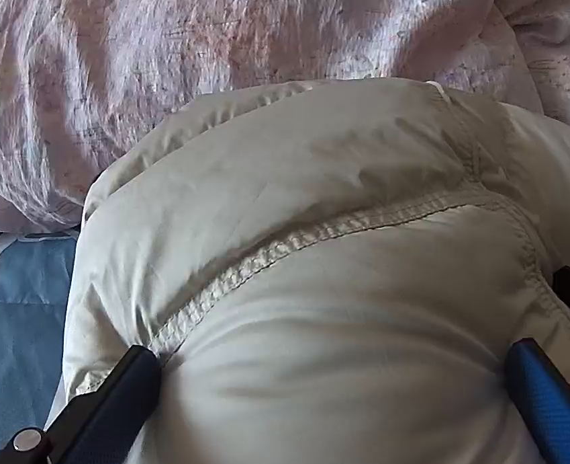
From the camera's viewpoint, the farther of pixel <95, 436> and pixel <391, 202> is pixel <391, 202>.
From the camera's viewpoint, the farther of pixel <384, 177> and pixel <383, 384> is pixel <384, 177>.
From the camera's viewpoint, the farther of pixel <343, 338> and pixel <327, 64> is pixel <327, 64>.
The distance from the camera to pixel <307, 269> is 10.4 cm.
